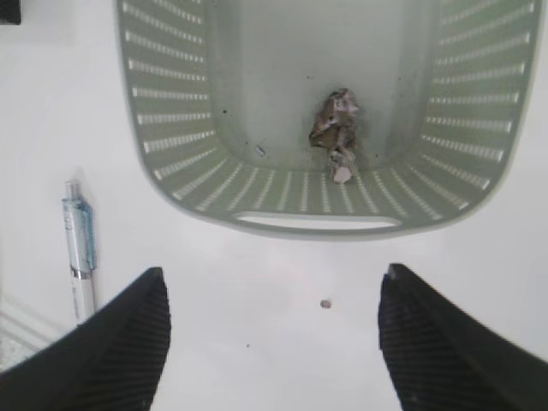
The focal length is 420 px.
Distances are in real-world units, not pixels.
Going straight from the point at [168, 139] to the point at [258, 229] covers 0.064 m.
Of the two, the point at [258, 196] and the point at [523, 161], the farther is the point at [523, 161].
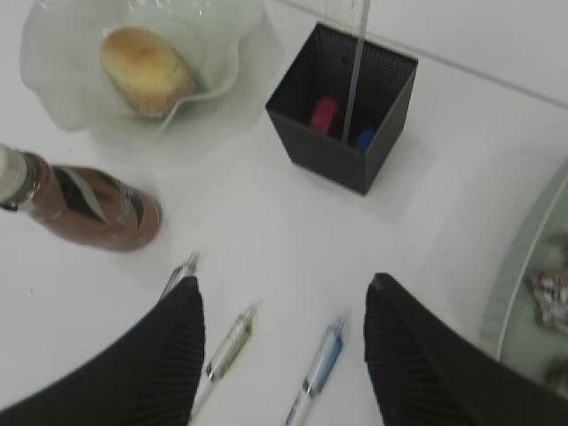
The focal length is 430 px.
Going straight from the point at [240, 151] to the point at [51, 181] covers 0.163 m.
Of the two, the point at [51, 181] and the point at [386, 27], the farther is the point at [386, 27].
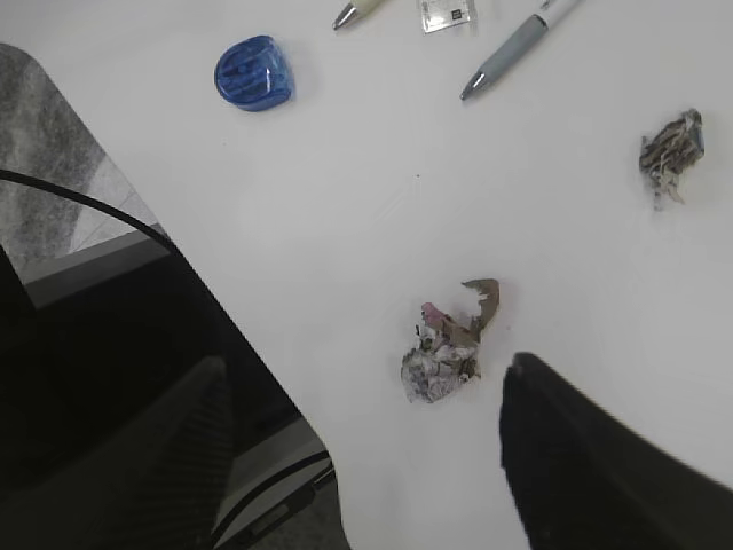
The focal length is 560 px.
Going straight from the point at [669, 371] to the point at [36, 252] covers 1.325 m.
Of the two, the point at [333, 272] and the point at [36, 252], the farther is the point at [36, 252].
